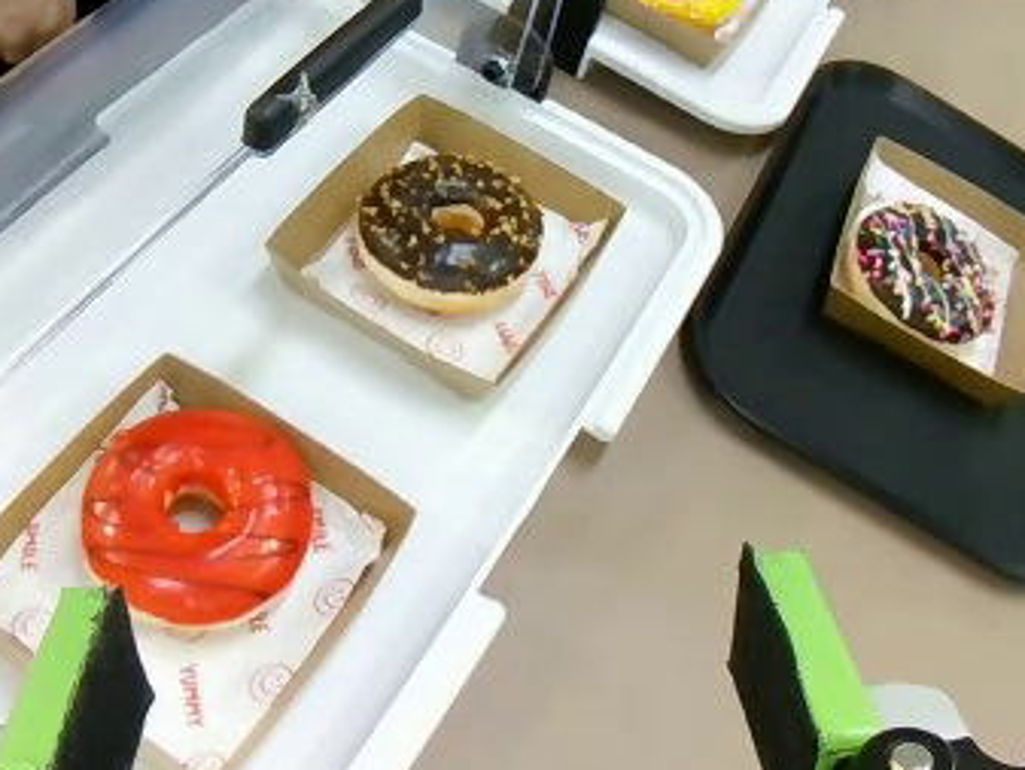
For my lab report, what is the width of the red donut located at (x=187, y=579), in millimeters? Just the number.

91

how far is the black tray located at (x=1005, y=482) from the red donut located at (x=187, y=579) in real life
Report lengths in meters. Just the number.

0.42

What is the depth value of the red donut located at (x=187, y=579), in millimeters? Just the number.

405

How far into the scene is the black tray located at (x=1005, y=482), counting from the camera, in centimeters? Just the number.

52

